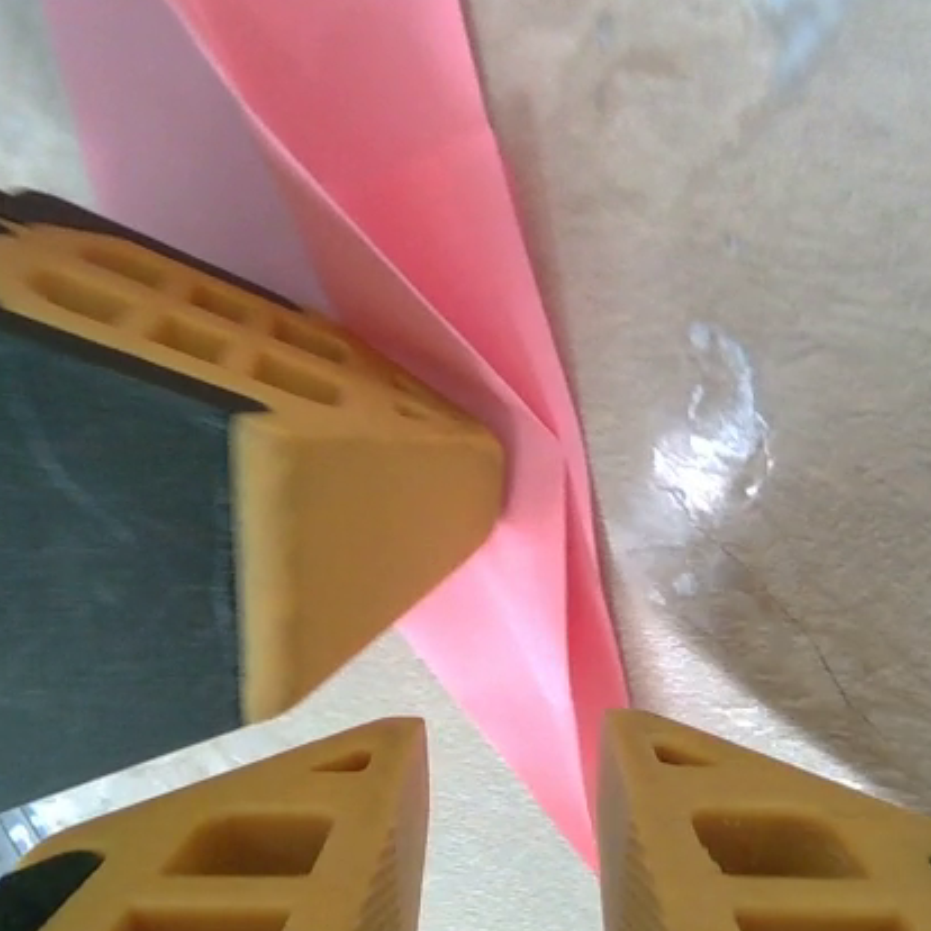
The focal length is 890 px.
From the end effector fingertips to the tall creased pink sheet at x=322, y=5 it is ten centimetres.
